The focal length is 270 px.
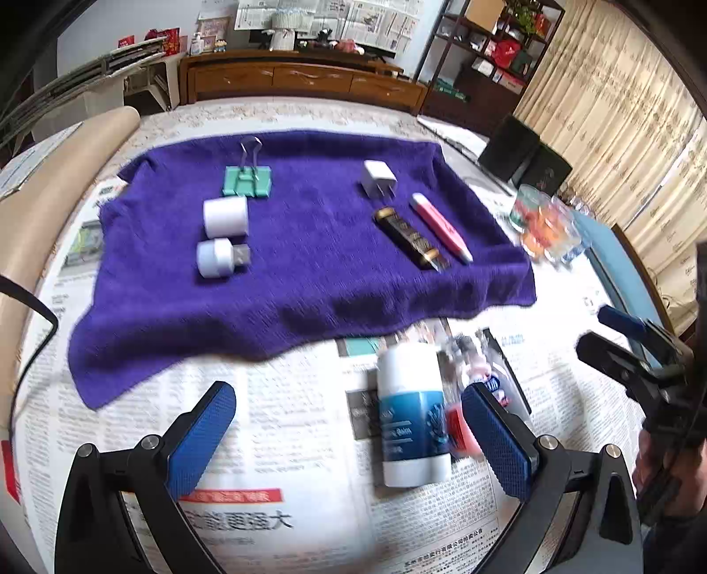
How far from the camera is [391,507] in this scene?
0.122 meters

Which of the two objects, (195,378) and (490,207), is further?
(490,207)

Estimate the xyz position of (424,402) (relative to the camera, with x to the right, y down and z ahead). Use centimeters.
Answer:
(3.7, 4.7, 12.4)

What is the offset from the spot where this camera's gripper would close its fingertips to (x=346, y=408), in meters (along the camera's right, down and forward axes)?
(-0.001, 0.023, 0.018)

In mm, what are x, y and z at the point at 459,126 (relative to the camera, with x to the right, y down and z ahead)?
(1023, -1676, 1966)

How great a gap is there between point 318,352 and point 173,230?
152 mm

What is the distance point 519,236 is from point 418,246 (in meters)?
0.202

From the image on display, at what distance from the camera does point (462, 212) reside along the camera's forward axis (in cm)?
26.1

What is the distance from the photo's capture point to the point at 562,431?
0.168 m

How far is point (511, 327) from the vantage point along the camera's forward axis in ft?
0.696

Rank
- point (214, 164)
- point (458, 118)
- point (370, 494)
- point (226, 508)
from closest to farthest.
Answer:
point (226, 508) → point (370, 494) → point (214, 164) → point (458, 118)

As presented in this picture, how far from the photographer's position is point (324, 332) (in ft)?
0.520

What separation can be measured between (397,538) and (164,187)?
1.054 feet

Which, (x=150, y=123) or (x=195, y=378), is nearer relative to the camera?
(x=195, y=378)

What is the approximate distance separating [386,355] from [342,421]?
0.147ft

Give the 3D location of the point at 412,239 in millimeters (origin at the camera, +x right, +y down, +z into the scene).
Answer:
(52, -55, 214)

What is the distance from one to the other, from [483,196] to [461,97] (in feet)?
7.539

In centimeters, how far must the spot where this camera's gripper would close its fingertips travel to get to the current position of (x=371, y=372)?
3.6

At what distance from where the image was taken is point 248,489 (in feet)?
0.367

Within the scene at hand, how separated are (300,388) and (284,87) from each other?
2047mm

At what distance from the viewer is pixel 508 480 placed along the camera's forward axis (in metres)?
0.062

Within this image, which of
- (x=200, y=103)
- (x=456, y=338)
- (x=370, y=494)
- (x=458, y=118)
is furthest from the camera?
(x=458, y=118)

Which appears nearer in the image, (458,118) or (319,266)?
(319,266)

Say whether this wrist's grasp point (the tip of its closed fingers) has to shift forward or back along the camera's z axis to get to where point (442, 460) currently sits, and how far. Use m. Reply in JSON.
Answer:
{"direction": "back", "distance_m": 0.021}

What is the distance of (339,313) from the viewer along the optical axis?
0.153m

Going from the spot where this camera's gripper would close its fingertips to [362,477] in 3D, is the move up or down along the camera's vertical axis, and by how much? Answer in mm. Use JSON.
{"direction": "down", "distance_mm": 59}

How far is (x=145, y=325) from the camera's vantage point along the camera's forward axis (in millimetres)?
110
